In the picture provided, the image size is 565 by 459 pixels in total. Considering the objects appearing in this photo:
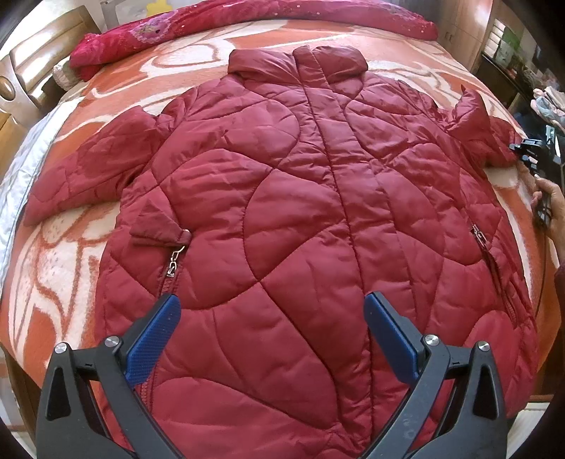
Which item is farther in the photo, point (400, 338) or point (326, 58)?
point (326, 58)

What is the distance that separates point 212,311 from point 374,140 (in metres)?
0.242

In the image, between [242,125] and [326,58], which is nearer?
[242,125]

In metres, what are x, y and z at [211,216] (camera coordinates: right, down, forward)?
(-0.051, -0.012, 0.181)

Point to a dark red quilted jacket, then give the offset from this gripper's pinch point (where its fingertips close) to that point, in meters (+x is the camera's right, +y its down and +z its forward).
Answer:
(300,211), offset (0.024, -0.051, 0.046)

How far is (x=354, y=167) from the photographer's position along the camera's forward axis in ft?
0.648

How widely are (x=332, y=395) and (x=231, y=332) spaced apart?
88 mm

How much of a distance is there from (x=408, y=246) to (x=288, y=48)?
53.4cm

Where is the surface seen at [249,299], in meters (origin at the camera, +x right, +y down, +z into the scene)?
(-0.016, 0.049, 0.149)

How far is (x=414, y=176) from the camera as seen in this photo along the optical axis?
19.2 centimetres

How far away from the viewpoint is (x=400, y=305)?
13.7 cm

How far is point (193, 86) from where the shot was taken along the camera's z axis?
1.146ft

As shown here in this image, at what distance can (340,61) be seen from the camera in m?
0.276

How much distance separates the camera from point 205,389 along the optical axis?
0.397ft

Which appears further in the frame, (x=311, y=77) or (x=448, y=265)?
(x=311, y=77)

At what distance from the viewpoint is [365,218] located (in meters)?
0.171

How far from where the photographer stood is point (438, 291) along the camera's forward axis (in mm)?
136

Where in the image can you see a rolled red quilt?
(247,17)

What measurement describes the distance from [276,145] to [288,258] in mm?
119
